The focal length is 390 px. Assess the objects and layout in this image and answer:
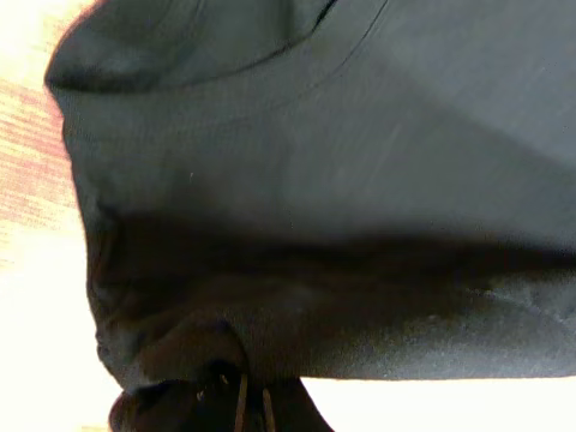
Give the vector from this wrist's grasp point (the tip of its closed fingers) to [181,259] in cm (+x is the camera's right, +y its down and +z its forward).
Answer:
(-4.3, -1.3, 8.9)

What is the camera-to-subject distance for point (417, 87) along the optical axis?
18.5 centimetres

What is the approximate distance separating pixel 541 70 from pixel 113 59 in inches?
7.69

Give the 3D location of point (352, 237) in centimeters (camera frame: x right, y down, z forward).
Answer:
(3.2, 1.1, 20.2)

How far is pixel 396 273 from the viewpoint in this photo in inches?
8.19

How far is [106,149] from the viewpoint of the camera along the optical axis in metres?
0.165

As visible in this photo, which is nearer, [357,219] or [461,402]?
[357,219]

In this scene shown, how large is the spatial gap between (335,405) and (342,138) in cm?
16.5

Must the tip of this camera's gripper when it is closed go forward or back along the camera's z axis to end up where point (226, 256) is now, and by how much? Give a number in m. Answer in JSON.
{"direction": "forward", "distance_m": 0.094}

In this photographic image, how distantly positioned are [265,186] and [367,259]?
0.218ft

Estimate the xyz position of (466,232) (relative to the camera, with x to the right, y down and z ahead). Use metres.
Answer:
(0.095, 0.009, 0.216)

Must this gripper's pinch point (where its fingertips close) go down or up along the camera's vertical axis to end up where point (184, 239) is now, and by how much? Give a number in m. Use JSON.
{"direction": "up", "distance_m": 0.023}

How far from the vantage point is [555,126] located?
0.206 metres

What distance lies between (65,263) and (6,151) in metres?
0.058

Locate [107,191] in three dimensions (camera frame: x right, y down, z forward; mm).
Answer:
(-82, -11, 171)

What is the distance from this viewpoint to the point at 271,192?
0.187 meters

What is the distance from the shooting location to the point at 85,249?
18.2 cm

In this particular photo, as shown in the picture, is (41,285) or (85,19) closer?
(85,19)

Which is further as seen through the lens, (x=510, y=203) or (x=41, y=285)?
(x=510, y=203)

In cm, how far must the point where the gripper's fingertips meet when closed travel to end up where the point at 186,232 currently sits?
10.1

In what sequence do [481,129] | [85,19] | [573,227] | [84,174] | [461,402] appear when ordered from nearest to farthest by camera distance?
[85,19] < [84,174] < [481,129] < [573,227] < [461,402]

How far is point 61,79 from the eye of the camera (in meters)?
0.153

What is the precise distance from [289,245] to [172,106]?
0.086 m

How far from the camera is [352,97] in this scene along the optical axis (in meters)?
0.180

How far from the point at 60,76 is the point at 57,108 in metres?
0.015

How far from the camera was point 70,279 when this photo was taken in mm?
185

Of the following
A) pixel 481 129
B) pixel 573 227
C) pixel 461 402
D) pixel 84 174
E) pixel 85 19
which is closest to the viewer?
pixel 85 19
